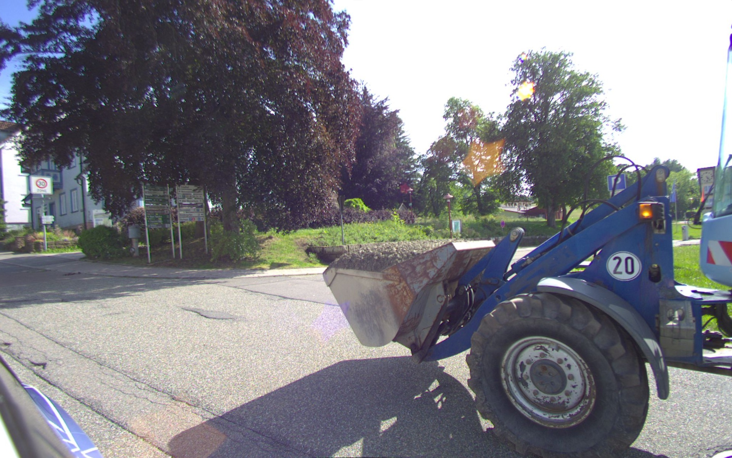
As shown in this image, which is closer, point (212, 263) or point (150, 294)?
point (150, 294)

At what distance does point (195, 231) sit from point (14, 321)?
12.6 m

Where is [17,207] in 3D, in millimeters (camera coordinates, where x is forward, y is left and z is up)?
(34074, 30731, 1746)

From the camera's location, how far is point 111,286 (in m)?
9.63

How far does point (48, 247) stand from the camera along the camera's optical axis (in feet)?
64.1

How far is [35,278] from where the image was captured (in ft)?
37.0

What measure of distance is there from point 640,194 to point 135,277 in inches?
484

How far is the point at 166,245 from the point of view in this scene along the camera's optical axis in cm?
1681

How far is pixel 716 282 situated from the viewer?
228 cm

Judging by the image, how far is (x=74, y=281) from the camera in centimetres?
1056

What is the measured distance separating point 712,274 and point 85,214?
2891 cm

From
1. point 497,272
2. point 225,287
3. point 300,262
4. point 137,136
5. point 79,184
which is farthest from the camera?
point 79,184

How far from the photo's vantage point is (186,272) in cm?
1219

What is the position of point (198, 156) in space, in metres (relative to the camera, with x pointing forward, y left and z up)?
(11.29, 4.82, 2.06)

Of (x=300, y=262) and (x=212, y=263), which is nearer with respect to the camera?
(x=212, y=263)

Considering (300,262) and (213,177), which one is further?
(300,262)

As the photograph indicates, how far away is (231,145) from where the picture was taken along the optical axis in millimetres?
13640

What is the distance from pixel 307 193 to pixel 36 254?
15527 mm

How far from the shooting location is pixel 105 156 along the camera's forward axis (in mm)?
12795

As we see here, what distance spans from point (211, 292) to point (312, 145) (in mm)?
4861

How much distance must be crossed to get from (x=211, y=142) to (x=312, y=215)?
4114 mm

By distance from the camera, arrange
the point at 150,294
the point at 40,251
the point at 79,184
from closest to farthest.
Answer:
the point at 150,294
the point at 40,251
the point at 79,184

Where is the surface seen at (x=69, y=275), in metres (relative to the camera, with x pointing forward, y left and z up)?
(11.62, 8.90, -1.43)
